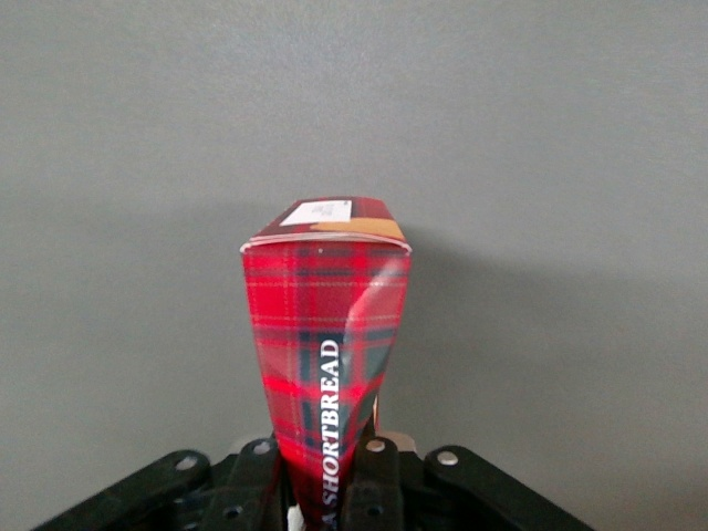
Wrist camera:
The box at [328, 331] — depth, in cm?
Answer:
That's 9.7 cm.
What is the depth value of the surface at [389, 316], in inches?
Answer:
Close to 3.9 in.
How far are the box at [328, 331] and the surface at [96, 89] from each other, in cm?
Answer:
Just about 27.4 cm.
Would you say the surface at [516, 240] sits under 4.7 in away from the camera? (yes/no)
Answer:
no
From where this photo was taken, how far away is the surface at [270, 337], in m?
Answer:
0.102 m, roughly.
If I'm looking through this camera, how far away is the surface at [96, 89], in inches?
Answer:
It's about 10.8 in away.
